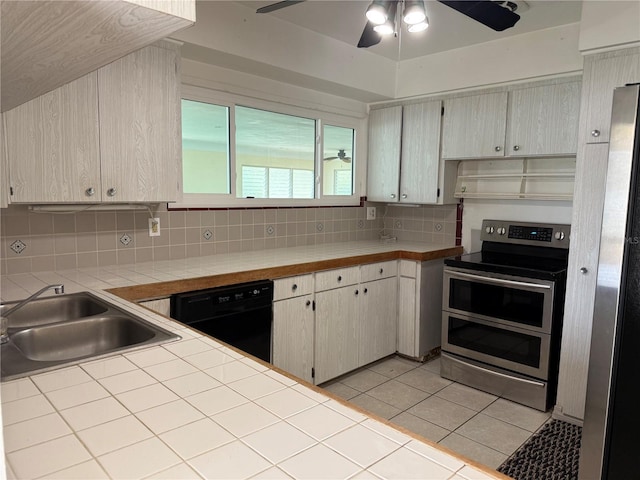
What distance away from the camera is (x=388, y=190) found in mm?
3969

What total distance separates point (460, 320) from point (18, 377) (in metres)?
2.77

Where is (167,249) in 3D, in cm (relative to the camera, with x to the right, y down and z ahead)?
(-97, 6, 283)

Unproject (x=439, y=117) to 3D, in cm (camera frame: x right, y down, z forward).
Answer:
(97, -100, 361)

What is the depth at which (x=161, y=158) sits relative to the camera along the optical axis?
2.41 m

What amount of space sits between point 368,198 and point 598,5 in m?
2.22

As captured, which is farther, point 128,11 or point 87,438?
point 87,438

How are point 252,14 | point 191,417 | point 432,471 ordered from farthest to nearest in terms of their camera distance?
point 252,14 → point 191,417 → point 432,471

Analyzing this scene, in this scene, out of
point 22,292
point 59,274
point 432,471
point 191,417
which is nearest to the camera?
point 432,471

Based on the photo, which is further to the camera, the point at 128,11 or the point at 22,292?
the point at 22,292

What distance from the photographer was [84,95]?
2129 mm

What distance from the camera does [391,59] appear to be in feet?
12.3

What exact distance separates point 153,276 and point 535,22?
289cm

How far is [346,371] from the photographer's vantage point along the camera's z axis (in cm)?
322

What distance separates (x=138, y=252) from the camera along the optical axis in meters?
2.71

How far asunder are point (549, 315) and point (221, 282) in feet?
6.57

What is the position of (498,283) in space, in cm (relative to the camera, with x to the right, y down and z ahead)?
(119, 29, 296)

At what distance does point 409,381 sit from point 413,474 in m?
2.63

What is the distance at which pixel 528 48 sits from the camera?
3.14m

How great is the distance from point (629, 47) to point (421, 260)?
5.88 feet

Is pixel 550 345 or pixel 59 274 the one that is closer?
pixel 59 274

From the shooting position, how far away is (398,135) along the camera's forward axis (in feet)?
12.7

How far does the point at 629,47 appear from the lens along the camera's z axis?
7.74 ft
